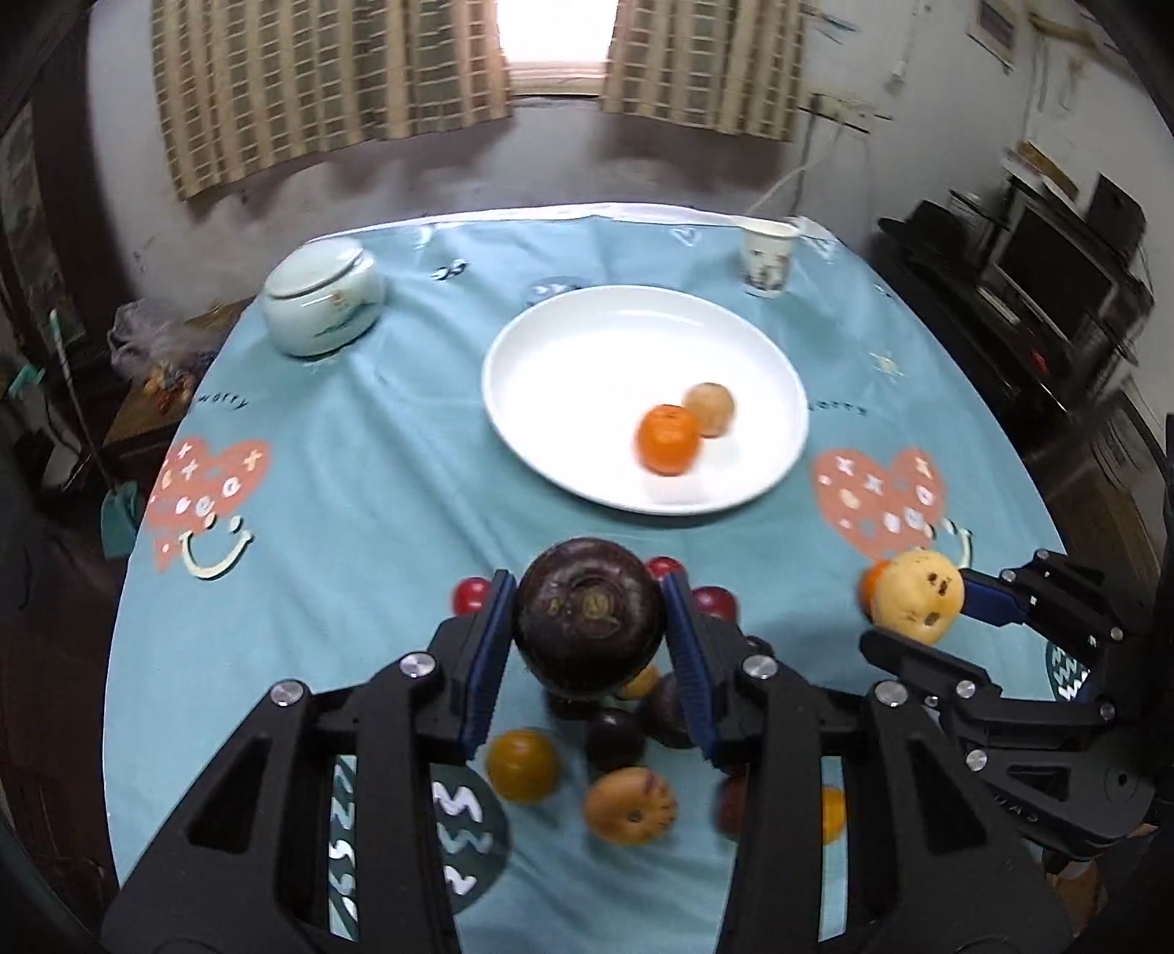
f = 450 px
Prompt: If the paper cup at x=768, y=243 gets picked up only if it is not farther from the camera than the orange fruit at x=670, y=432, does the paper cup at x=768, y=243 get picked up?
Response: no

Prompt: With the camera turned upside down around its lens axis, which side of the dark red fruit at x=470, y=591 would the paper cup at x=768, y=243 be on, left or right?
Response: left

Prompt: Which statement about distance from the camera is true: the dark purple fruit at x=588, y=607 is nearer or the paper cup at x=768, y=243 is nearer?
Response: the dark purple fruit is nearer

Prompt: Would the orange fruit at x=670, y=432 have to move leftward in the image to sit directly above or below the dark red fruit at x=470, y=591?
Response: yes

Prompt: If the photo were rotated 180 degrees, would the paper cup at x=768, y=243 be to the left or right of the dark purple fruit at x=588, y=607?
Response: left

